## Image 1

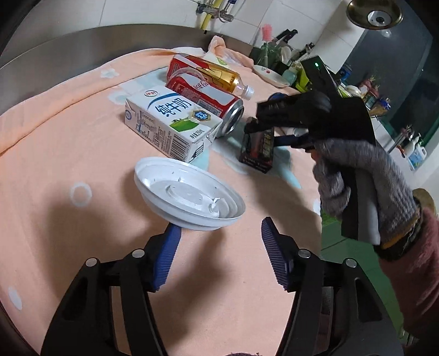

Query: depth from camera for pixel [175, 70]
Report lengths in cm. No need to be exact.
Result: 28 centimeters
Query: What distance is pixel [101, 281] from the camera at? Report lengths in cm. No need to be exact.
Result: 5 centimeters
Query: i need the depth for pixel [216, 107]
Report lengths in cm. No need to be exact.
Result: 20 centimeters
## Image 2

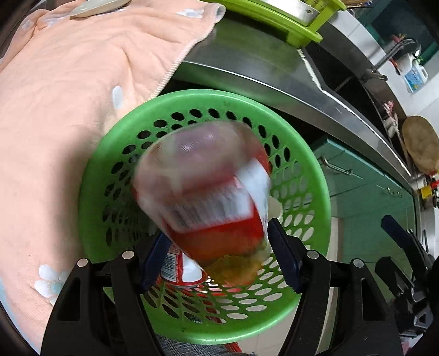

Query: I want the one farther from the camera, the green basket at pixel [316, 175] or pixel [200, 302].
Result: The green basket at pixel [316, 175]
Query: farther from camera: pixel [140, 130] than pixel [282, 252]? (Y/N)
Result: Y
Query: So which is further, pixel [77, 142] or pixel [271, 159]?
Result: Pixel [271, 159]
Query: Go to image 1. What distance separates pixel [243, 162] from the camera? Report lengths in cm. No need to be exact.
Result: 23 centimeters
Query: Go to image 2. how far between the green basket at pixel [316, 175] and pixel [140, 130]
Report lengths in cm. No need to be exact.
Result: 21 centimeters
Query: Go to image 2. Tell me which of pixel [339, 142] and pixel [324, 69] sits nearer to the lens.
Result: Pixel [339, 142]
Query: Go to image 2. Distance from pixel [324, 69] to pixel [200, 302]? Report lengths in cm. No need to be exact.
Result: 84 centimeters
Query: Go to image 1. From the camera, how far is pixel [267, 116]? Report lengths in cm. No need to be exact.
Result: 19 centimeters
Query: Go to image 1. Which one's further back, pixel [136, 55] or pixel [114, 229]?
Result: Pixel [136, 55]
